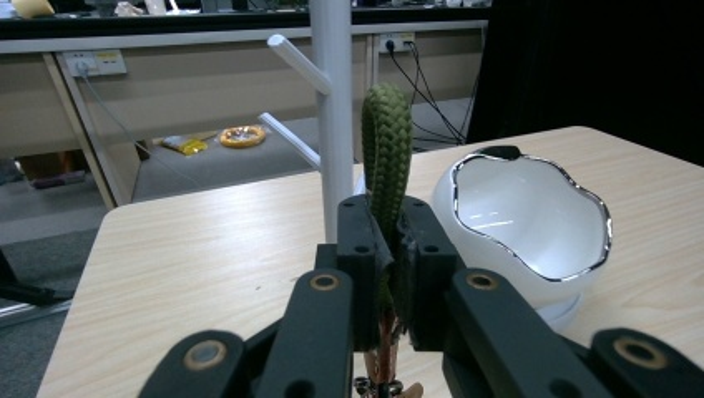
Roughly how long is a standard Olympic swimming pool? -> An Olympic swimming pool is 50 metres long.
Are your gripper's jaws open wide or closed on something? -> Closed on something
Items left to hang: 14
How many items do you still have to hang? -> I still have 14 items to hang.
If you measured from the camera, would the green braided strap near (386, 158) or point (229, 90) be closer? Tell me briefly. -> the green braided strap near (386, 158)
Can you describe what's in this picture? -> My dark gripper is holding a looped green braided strap above a light wooden table, with a white post with pegs and a white wavy-rimmed bowl behind it, and desks and cables in the background.
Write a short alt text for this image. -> A robot gripper holds a green braided loop near a white peg stand and a white bowl on a wooden table.
